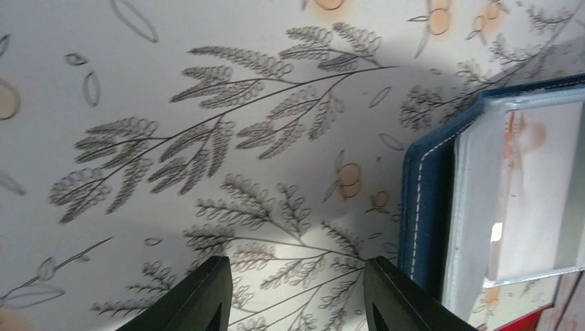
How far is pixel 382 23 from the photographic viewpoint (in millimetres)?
100

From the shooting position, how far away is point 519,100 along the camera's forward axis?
0.118 meters

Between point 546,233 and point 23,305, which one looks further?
point 546,233

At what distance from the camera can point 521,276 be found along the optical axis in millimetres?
149

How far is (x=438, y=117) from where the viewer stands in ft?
0.401

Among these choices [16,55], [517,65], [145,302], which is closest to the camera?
[16,55]

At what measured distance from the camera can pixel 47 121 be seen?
0.226 feet

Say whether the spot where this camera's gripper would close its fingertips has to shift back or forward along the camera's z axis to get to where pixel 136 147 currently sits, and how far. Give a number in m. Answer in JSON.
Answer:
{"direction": "back", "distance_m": 0.017}

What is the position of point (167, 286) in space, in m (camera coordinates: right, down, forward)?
(-0.039, 0.038, 0.091)

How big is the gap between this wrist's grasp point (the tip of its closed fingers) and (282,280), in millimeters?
17

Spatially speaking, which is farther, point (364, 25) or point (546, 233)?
point (546, 233)

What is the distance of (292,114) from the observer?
0.095m

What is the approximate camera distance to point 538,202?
13.2 centimetres

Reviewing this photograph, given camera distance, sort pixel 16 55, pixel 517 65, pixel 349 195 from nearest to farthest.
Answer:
pixel 16 55, pixel 349 195, pixel 517 65

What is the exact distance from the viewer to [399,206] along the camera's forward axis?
125 millimetres

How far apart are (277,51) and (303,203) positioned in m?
0.051

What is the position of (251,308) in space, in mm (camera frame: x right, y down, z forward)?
(-15, 52, 107)

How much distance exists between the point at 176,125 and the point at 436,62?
0.097 meters

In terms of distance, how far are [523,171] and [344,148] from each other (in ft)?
0.272

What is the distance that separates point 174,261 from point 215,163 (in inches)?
1.29

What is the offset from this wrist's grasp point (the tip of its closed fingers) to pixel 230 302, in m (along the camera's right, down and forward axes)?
(-0.022, 0.010, 0.000)

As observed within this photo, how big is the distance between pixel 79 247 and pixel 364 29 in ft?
0.347

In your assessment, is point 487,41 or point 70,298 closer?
point 70,298

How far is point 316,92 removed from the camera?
0.315 ft

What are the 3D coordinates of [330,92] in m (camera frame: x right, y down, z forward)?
(0.012, -0.024, 0.098)

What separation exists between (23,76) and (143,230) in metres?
0.046

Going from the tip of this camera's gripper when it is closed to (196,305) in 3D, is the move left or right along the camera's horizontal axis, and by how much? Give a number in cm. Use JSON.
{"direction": "left", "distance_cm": 2.3}
